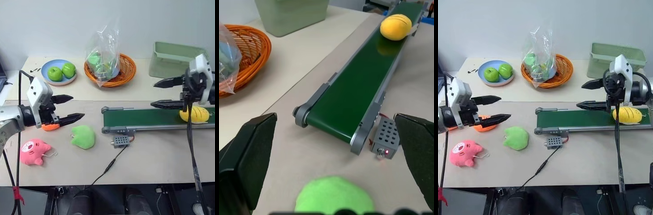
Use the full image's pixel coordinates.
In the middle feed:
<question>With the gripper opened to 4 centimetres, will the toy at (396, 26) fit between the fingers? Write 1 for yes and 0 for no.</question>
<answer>0</answer>
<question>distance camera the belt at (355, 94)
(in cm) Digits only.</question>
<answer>30.4</answer>
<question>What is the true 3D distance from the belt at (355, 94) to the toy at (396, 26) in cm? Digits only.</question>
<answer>24.3</answer>
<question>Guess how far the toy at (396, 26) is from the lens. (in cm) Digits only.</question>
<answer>42.2</answer>
